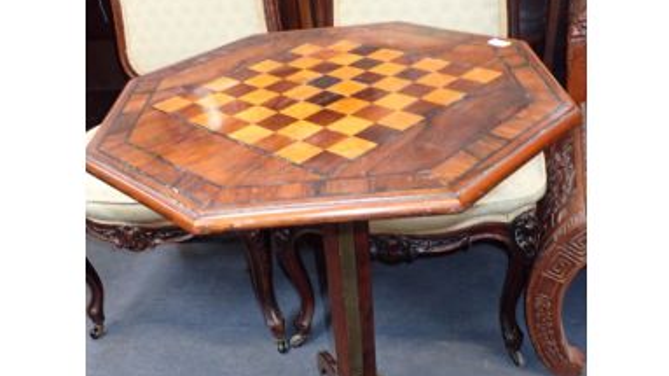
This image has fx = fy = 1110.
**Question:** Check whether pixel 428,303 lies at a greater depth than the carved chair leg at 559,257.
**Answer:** yes

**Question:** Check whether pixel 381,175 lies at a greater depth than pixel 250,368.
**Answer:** no

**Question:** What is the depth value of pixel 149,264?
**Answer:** 2.38 m

